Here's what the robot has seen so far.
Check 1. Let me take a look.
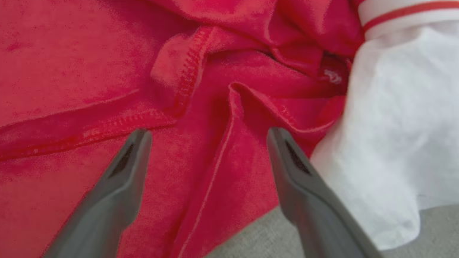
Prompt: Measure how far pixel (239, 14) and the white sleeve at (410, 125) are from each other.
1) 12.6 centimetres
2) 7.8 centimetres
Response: 2

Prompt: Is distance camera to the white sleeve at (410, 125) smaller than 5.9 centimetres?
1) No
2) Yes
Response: 1

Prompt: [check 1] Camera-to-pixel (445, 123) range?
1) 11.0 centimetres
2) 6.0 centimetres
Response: 1

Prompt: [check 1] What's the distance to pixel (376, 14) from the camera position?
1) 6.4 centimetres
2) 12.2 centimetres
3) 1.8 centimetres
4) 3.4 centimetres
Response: 2

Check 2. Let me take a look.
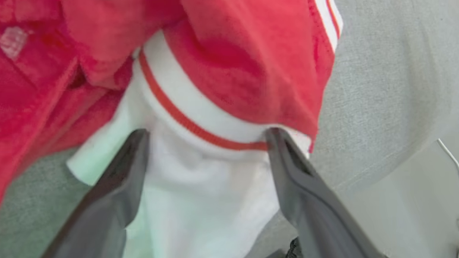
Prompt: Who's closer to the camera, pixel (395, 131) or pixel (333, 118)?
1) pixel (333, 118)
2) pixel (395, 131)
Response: 1

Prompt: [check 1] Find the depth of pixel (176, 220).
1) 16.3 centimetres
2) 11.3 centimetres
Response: 2

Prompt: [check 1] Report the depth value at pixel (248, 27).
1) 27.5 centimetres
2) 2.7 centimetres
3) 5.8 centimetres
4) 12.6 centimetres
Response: 4

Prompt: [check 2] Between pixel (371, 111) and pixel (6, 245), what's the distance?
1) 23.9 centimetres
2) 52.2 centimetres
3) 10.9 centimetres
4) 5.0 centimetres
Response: 1

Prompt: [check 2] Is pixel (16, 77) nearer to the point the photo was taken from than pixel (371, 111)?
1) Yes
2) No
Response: 1

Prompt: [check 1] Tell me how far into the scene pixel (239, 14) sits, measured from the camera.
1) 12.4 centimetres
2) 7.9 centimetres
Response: 1

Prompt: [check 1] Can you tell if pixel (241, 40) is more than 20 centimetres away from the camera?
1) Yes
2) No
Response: 2

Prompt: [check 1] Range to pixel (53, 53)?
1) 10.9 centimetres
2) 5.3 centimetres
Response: 1

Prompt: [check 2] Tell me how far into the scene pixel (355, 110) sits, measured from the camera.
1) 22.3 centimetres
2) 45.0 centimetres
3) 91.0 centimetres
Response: 1

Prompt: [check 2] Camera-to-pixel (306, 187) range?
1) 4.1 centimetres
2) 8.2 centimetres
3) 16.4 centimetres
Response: 2

